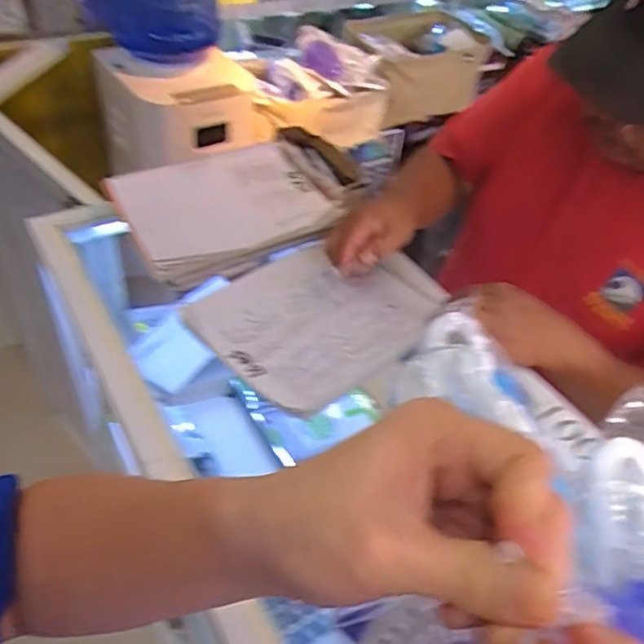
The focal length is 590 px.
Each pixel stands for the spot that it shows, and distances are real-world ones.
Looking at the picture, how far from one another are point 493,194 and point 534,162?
0.07 m

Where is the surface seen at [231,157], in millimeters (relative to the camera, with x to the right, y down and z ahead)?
(-128, -232, 839)

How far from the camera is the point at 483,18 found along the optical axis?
2306 mm

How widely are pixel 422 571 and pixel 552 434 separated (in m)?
0.45

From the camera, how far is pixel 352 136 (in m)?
1.77

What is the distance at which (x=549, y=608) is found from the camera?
173 mm

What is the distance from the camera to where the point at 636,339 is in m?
0.71

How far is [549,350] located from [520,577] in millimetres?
466

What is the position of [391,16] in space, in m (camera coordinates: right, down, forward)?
(0.245, -1.072, 2.086)

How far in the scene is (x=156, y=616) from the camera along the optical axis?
12.73 inches

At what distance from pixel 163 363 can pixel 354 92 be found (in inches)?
45.01

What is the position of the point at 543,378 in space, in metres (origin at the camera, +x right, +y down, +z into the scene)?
(0.235, 0.060, 0.630)

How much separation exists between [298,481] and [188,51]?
1.36m

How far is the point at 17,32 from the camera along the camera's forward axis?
1.52m

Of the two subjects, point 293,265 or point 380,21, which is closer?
point 293,265

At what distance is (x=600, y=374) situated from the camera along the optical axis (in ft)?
1.99

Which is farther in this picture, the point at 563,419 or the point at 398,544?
the point at 563,419

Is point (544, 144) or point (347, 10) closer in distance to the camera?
point (544, 144)

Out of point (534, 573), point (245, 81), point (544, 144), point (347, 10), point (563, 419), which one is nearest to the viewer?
point (534, 573)

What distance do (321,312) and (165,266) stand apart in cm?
18.2

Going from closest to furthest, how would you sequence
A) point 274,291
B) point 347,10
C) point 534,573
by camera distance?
point 534,573
point 274,291
point 347,10

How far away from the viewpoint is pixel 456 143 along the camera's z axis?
2.780ft

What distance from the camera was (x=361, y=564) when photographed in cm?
19.5
